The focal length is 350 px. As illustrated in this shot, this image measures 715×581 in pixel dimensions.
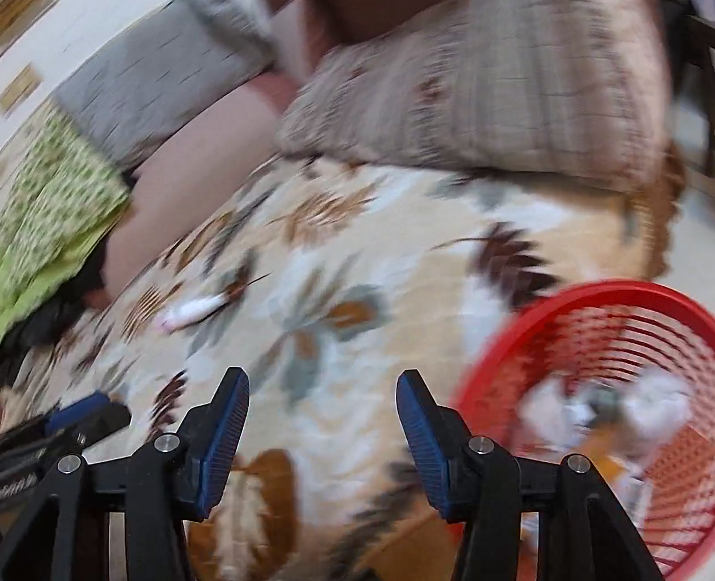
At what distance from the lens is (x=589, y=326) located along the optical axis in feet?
0.695

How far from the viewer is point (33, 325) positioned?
0.578 metres

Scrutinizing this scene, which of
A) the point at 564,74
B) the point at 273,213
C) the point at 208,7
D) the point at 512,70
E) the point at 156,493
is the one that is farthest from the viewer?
the point at 208,7

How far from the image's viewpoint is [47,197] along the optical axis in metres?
0.601

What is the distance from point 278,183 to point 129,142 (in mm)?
455

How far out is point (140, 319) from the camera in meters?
0.523

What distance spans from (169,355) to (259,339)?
0.551ft

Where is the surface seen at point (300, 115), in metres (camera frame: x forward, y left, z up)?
(0.660, 0.113, 0.370)

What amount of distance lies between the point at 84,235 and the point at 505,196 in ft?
2.845

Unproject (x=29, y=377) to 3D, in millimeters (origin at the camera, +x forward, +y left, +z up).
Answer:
(567, 825, -230)

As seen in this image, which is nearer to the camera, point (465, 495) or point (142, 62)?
point (465, 495)

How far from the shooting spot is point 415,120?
1.360 feet

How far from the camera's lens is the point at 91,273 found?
68.2cm

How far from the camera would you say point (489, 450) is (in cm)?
7.5

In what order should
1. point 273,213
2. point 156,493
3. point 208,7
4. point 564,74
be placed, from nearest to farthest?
point 156,493, point 564,74, point 273,213, point 208,7

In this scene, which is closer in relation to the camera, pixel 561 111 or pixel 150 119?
pixel 561 111

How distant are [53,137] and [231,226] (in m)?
0.710

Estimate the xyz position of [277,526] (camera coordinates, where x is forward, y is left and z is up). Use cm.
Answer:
(21.0, 5.4, -17.6)

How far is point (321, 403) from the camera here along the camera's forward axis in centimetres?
26.0

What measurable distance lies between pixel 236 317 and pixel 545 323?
0.330m

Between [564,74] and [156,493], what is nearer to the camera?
[156,493]

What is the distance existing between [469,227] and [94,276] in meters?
0.852

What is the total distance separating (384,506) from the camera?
21.5 centimetres
